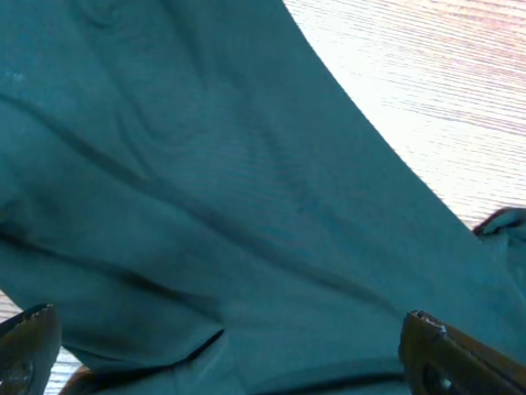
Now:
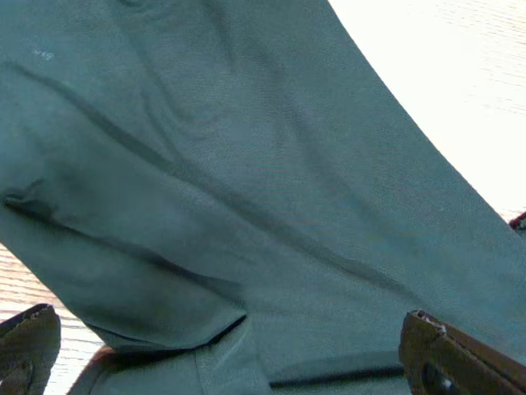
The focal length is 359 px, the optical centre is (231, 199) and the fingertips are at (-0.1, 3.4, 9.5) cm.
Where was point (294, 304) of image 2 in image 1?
[271, 317]
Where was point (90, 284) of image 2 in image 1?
[66, 304]
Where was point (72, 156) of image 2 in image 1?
[46, 177]
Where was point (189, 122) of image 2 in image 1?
[162, 140]
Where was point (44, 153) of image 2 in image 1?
[17, 175]
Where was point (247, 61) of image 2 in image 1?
[218, 79]
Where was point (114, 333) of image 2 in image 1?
[92, 354]
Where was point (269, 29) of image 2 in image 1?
[238, 48]
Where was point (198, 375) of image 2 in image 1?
[177, 392]
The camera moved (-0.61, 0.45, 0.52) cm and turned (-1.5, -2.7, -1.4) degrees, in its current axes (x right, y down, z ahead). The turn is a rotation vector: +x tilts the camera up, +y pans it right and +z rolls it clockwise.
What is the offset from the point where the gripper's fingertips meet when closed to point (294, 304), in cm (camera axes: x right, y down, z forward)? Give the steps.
Match in image 1: (271, 317)
Lens distortion: small
With the camera's turn undone = (271, 317) rotated by (1.5, 2.7, 1.4) degrees = (285, 309)
Shift in x = 285 - 294 = -9 px, too small to triangulate
Estimated depth ~ 27.0 cm
Right of the camera = (x - centre x) * depth / focal length = (294 - 231) * 27.0 / 359 = 4.7 cm
Down from the camera = (y - centre y) * depth / focal length = (304 - 199) * 27.0 / 359 = 7.9 cm
Offset = (right, down, depth) - fingertips = (4.7, 7.9, 27.0) - (-0.1, 3.4, 9.5) = (4.8, 4.5, 17.5) cm
Between the fingers? no
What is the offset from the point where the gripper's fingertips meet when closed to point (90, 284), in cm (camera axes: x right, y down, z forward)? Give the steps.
Match in image 1: (66, 304)
Lens distortion: small
With the camera's turn undone = (66, 304) rotated by (1.5, 2.7, 1.4) degrees = (85, 288)
Shift in x = 85 - 90 = -5 px, too small to triangulate
Estimated depth ~ 24.8 cm
Right of the camera = (x - centre x) * depth / focal length = (90 - 231) * 24.8 / 359 = -9.7 cm
Down from the camera = (y - centre y) * depth / focal length = (284 - 199) * 24.8 / 359 = 5.9 cm
Offset = (right, down, depth) - fingertips = (-9.7, 5.9, 24.8) - (-0.1, 3.4, 9.5) = (-9.6, 2.5, 15.3) cm
Between the fingers? no
